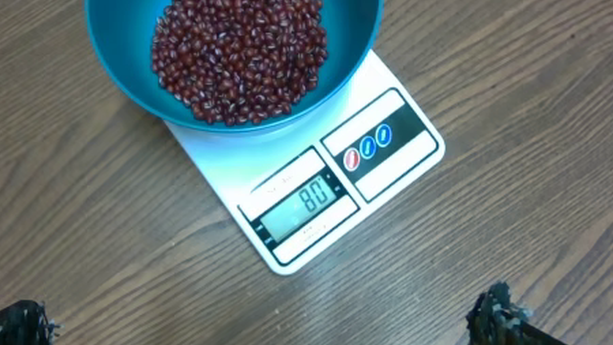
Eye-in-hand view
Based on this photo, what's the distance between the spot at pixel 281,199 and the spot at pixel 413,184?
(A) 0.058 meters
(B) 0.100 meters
(B)
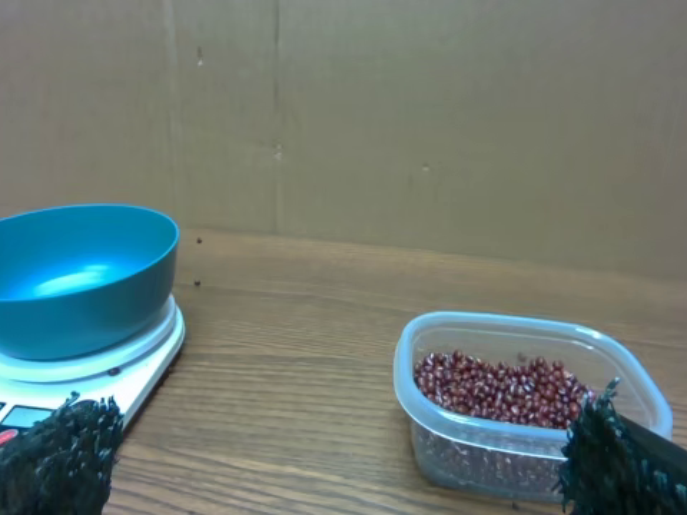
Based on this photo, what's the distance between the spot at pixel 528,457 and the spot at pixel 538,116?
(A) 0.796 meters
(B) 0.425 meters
(B)
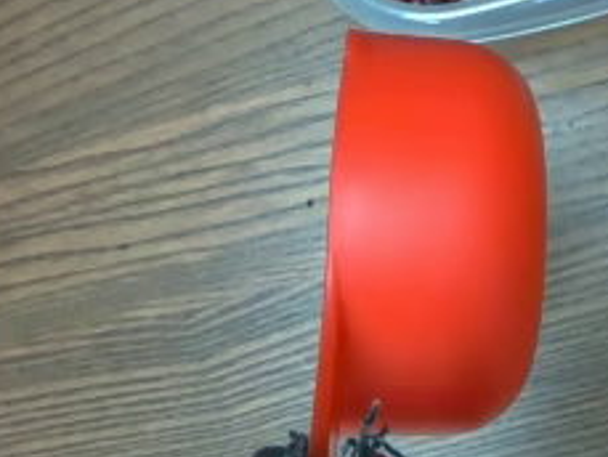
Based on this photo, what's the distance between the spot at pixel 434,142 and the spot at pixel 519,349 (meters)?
0.027 meters.
